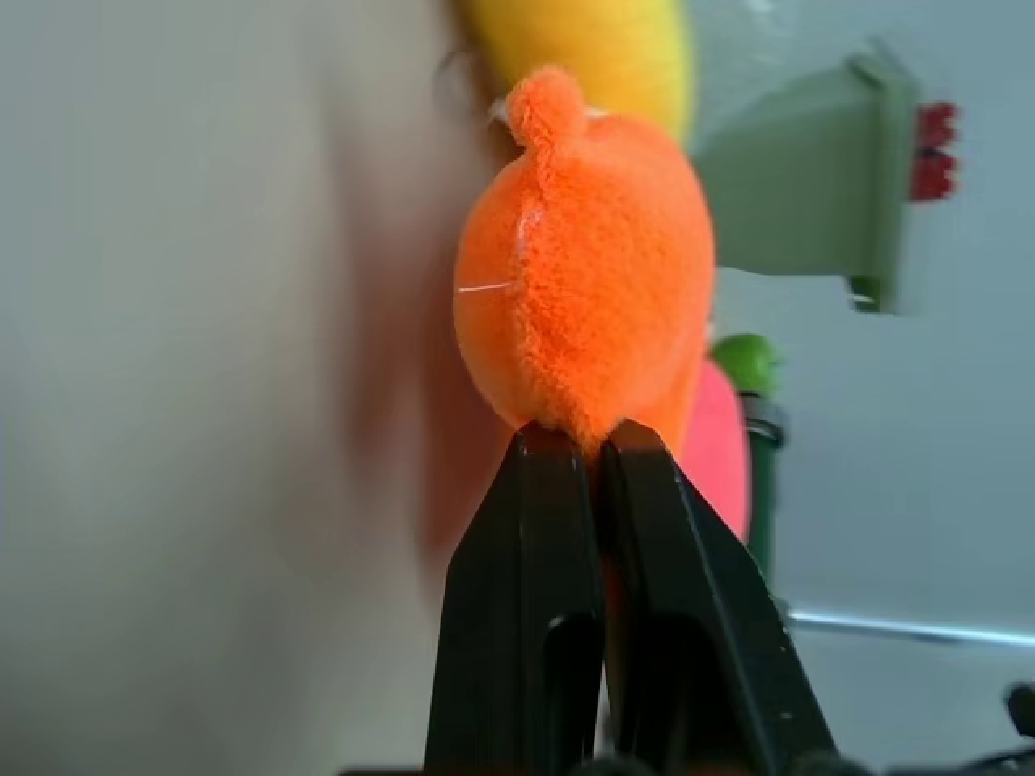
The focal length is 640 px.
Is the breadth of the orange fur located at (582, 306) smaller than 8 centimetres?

Yep.

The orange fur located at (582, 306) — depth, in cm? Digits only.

8.7

